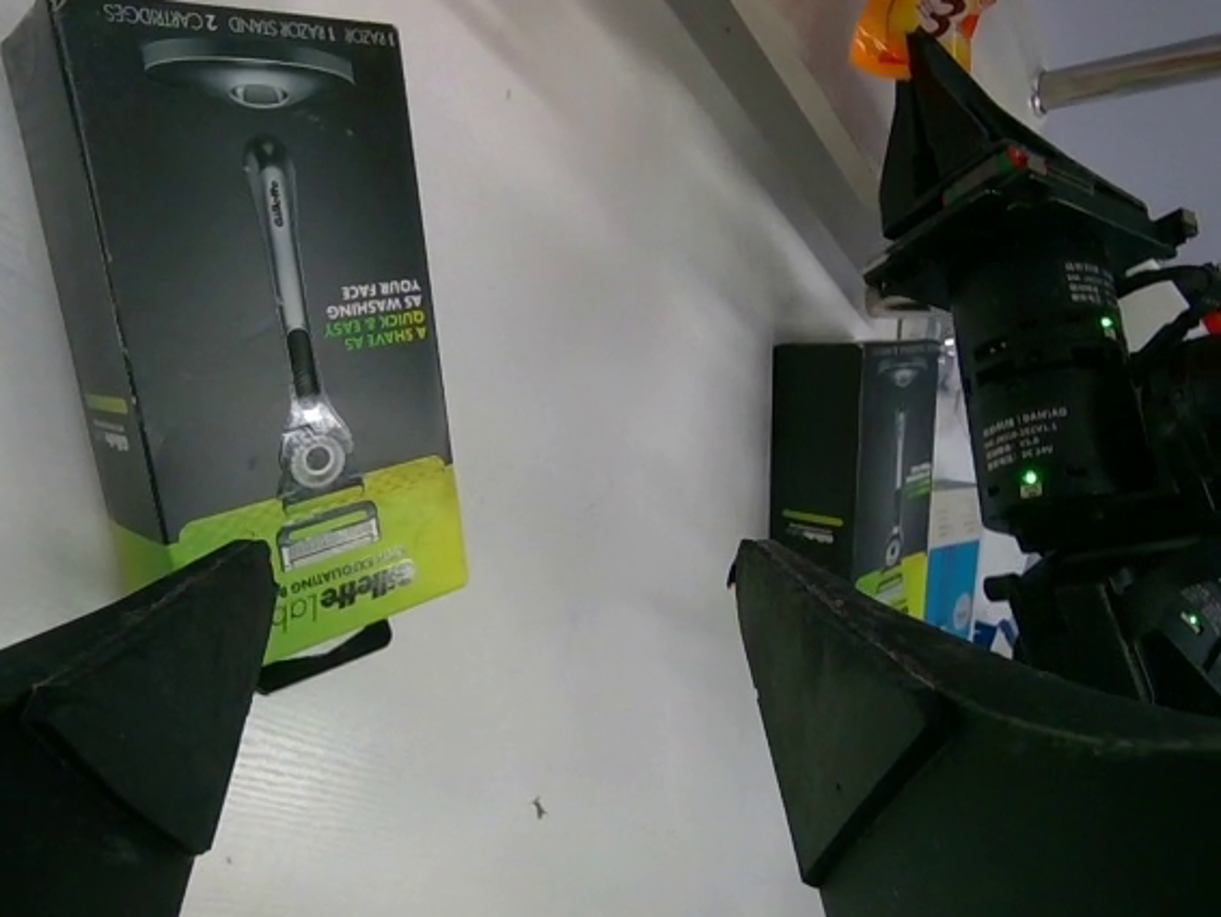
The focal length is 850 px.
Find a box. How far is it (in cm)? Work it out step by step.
Pixel: (221, 160)
Edge pixels: (195, 5), (280, 657)
Span in the image = √((280 - 195)² + (657 - 5)²) = 658 px
Real span ≈ 17.7 cm
Depth = focal length × real span / span in the image = 850 × 17.7 / 658 = 22.9 cm
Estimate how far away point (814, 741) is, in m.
0.112
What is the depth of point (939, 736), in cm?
7.7
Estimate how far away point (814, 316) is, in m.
0.513
